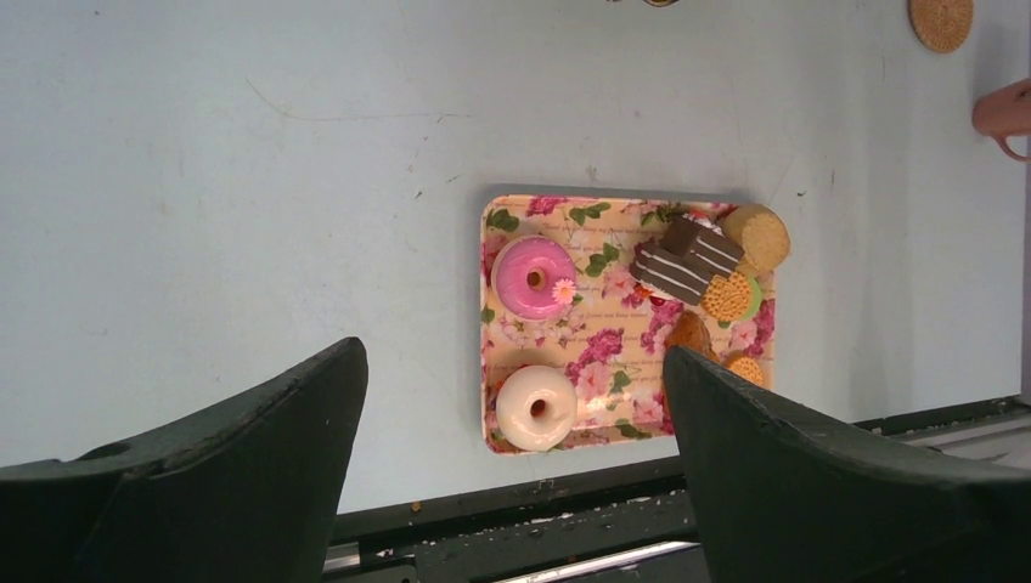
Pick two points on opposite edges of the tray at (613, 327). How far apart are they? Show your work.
Physical size ≈ 21.4 cm
Edges: (627, 199), (627, 440)
Size in the image = 440 - 199 = 241 px
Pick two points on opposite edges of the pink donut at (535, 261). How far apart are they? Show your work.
Physical size ≈ 6.5 cm
Edges: (519, 317), (545, 238)
Size in the image = √((545 - 519)² + (317 - 238)²) = 83 px
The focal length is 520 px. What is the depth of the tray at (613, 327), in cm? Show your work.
Distance = focal length × physical size / size in the image = 520 × 21.4 / 241 = 46.2 cm
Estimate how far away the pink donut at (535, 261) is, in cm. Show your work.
Distance = focal length × physical size / size in the image = 520 × 6.5 / 83 = 40.7 cm
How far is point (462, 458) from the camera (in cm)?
43.1
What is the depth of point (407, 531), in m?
0.423
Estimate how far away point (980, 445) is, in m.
0.642
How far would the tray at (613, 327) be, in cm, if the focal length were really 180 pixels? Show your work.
Distance = focal length × physical size / size in the image = 180 × 21.4 / 241 = 16.0 cm
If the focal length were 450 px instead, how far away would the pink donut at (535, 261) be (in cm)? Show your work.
Distance = focal length × physical size / size in the image = 450 × 6.5 / 83 = 35.2 cm
